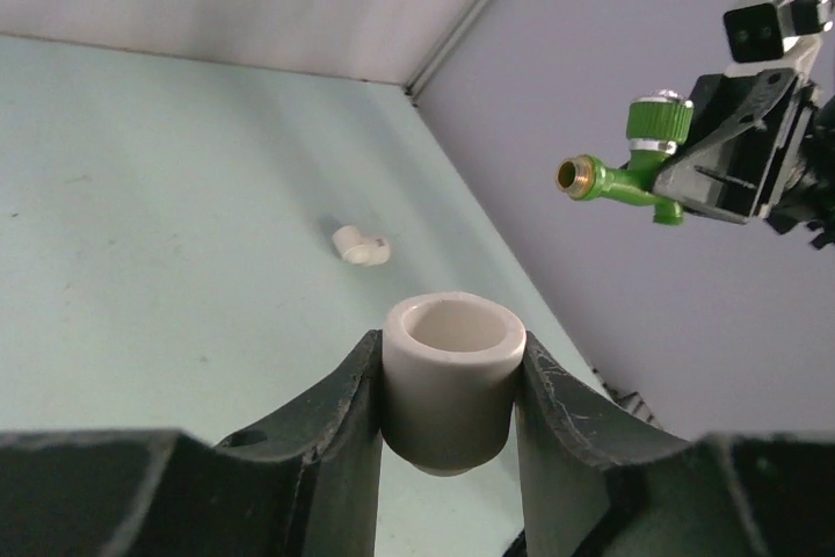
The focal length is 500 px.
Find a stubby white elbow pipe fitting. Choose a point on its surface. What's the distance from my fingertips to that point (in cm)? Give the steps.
Where the fingertips would meet: at (455, 339), depth: about 14.9 cm
Stubby white elbow pipe fitting: at (451, 333), depth: about 12.8 cm
Ahead = object depth - fingertip depth = 12.8 - 14.9 = -2.1 cm
Right of the fingertips: about -0.1 cm
Down from the fingertips: about -0.4 cm
Total distance = sqrt(ahead^2 + right^2 + down^2) = sqrt((-2.1)^2 + (-0.1)^2 + (-0.4)^2) = 2.1 cm
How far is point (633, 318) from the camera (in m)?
0.869
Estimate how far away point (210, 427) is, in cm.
41.7
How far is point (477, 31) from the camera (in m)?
0.913
